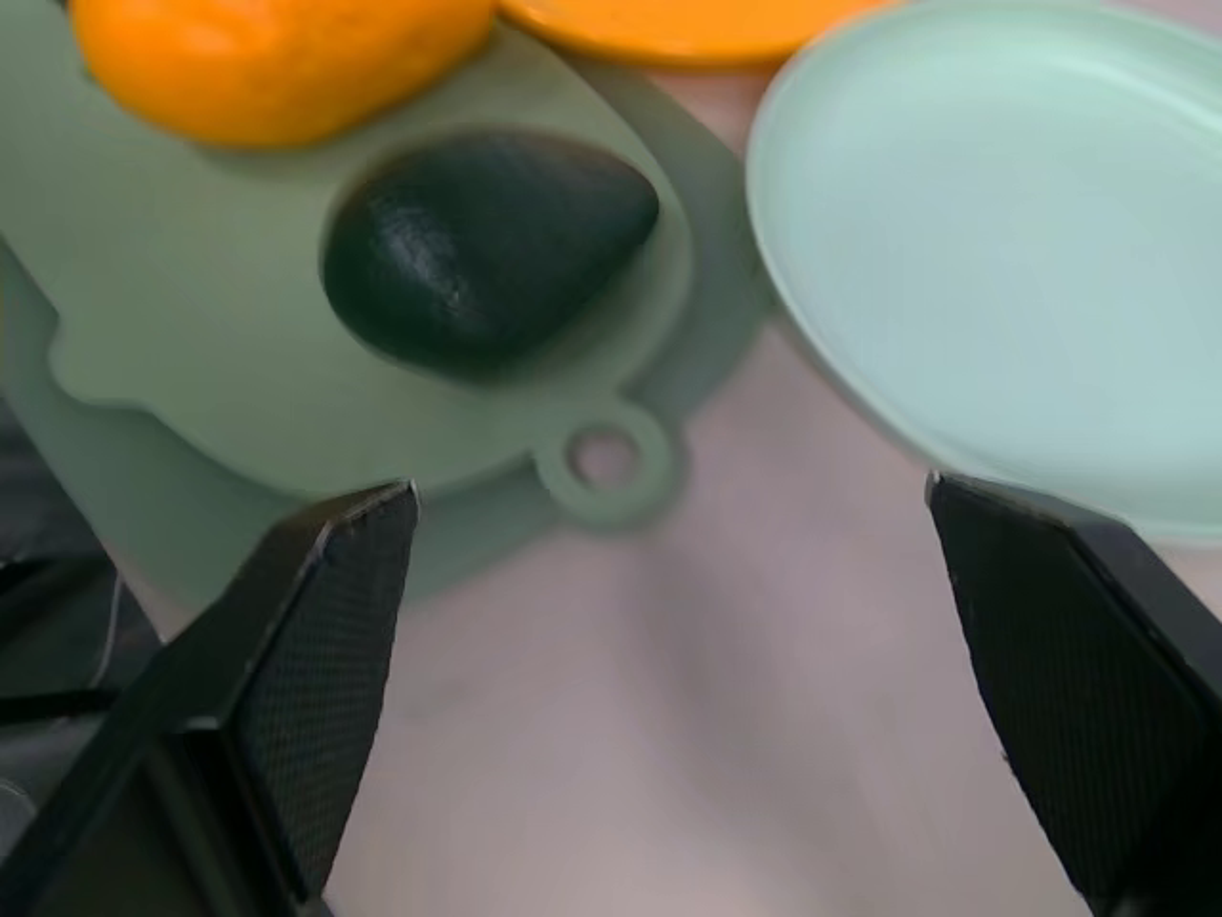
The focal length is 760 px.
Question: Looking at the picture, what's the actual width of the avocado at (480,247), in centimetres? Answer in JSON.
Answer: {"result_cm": 5.6}

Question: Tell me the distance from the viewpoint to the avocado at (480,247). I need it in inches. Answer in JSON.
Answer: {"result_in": 6.6}

